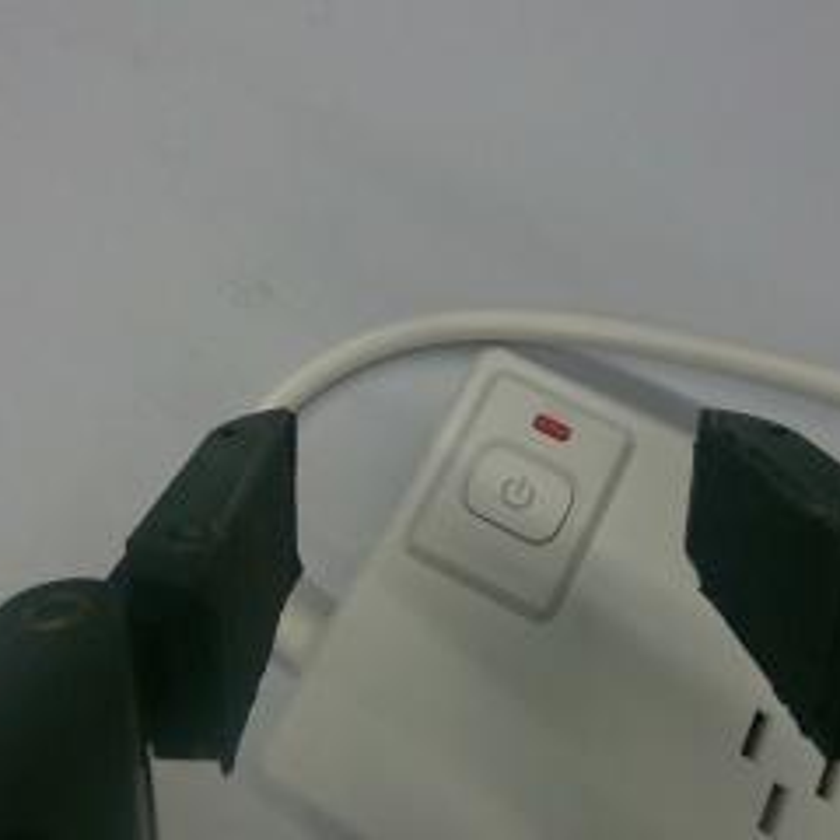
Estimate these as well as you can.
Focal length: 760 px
breadth of the power button seen at column 516, row 495: 1.8 cm.
the white power strip seen at column 533, row 701 ↔ the power button seen at column 516, row 495 distance: 3.4 cm.
depth reading for the power button seen at column 516, row 495: 13.2 cm.
